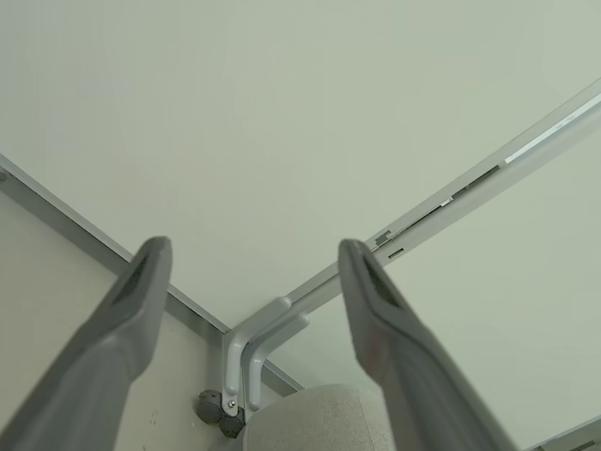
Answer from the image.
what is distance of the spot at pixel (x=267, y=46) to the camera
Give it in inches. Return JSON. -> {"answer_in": 25.6}
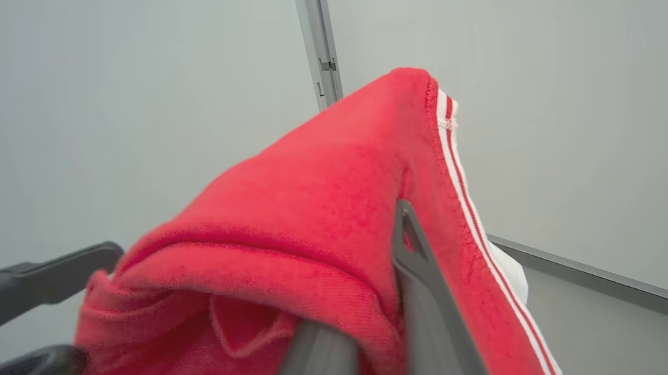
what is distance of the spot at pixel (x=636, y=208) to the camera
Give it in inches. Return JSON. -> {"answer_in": 22.0}
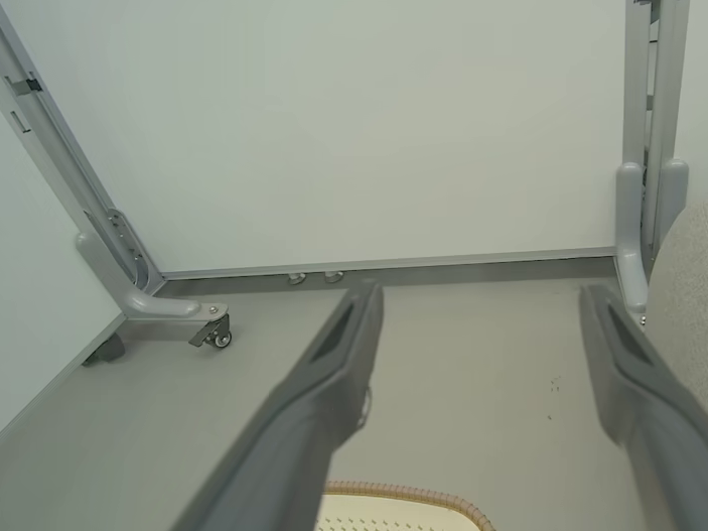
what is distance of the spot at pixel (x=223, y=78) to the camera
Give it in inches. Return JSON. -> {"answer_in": 32.9}
